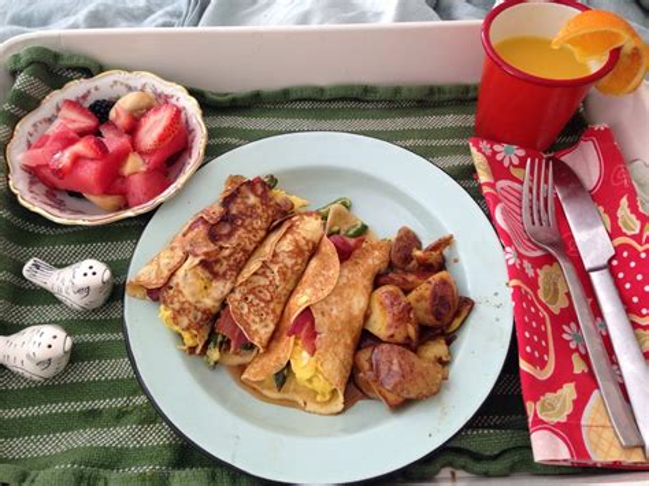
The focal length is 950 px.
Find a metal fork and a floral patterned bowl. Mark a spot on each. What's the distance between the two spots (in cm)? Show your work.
Metal fork: pixel (592, 337), depth ~ 60.1 cm
Floral patterned bowl: pixel (86, 96), depth ~ 72.5 cm
Offset in the image plane ~ 39.0 cm
Depth offset = 72.5 - 60.1 = 12.4 cm
Distance = sqrt(offset in the image plane**2 + depth offset**2) = sqrt(39.0**2 + 12.4**2) = 40.9 cm
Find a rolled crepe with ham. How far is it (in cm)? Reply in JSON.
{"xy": [321, 327], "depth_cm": 61.6}
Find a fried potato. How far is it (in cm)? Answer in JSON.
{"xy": [405, 373], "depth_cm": 58.4}
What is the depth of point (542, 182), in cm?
67.0
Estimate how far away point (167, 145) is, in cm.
69.4
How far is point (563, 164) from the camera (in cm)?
67.6
